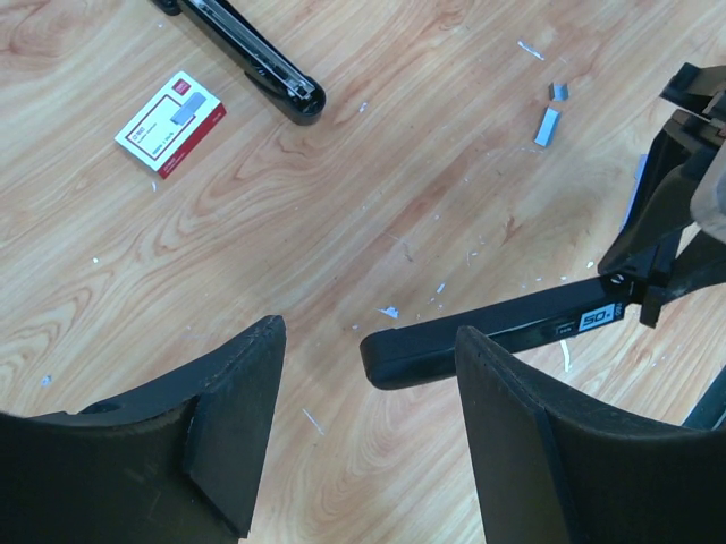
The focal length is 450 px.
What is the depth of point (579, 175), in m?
0.362
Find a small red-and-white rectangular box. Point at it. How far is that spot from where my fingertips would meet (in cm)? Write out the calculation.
Where the fingertips would meet: pixel (367, 331), depth ≈ 14.9 cm
Small red-and-white rectangular box: pixel (183, 112), depth ≈ 30.8 cm
Forward = object depth − fingertip depth = 30.8 − 14.9 = 15.9 cm
Right of the fingertips ≈ -13.0 cm
Down from the fingertips ≈ -13.3 cm
Distance = √(forward² + right² + down²) = √(15.9² + (-13.0)² + (-13.3)²) = 24.5 cm
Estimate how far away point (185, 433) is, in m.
0.074
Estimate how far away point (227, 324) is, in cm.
30.7
